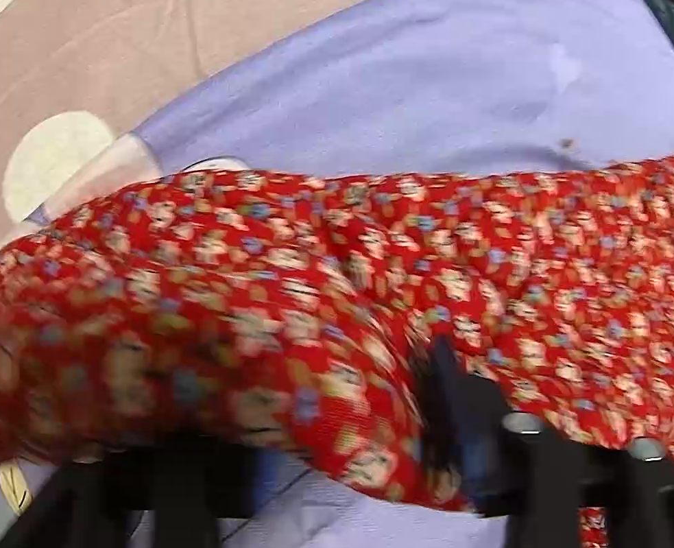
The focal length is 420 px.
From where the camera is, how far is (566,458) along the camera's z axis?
0.209 ft

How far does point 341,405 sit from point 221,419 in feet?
0.074

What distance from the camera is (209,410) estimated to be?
73 mm

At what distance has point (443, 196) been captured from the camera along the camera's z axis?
0.161 meters

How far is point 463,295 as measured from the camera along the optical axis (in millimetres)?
145

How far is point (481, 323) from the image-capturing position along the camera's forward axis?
0.471 feet

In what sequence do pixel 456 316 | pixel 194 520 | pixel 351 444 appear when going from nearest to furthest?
1. pixel 194 520
2. pixel 351 444
3. pixel 456 316

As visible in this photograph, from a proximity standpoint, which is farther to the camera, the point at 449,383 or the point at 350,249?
the point at 350,249

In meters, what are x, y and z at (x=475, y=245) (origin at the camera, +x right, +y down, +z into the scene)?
(0.053, -0.010, 0.155)

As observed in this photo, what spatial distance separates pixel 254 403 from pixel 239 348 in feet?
0.034

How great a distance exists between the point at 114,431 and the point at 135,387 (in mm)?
12

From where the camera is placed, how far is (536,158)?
0.199m

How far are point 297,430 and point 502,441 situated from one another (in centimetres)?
3.9

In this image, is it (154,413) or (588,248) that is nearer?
(154,413)

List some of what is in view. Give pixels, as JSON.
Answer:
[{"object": "raised sleeve", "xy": [205, 317]}, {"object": "lavender sheet", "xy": [438, 84]}]

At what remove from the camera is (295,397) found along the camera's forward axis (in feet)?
0.244

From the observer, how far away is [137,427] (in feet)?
0.238

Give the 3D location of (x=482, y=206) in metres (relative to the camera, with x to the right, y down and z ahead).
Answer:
(0.059, -0.027, 0.162)
